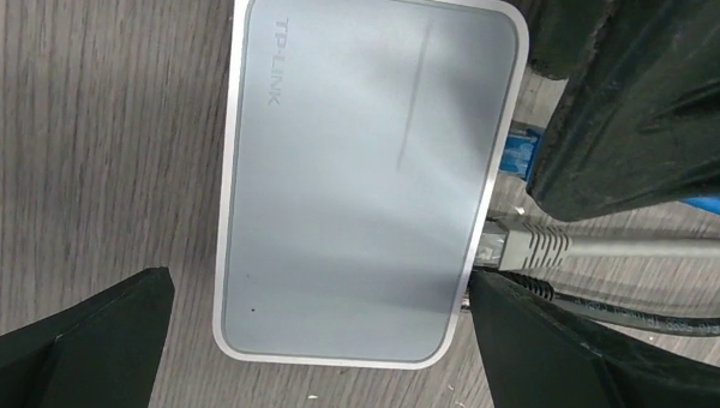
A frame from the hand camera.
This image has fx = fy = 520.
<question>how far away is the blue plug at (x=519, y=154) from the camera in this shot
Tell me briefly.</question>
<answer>Somewhere near 14.3 centimetres.</answer>
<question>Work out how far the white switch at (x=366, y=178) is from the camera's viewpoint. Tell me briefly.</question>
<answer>Roughly 13.1 centimetres.</answer>
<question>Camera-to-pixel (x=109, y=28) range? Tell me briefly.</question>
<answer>12.9 centimetres, roughly.</answer>
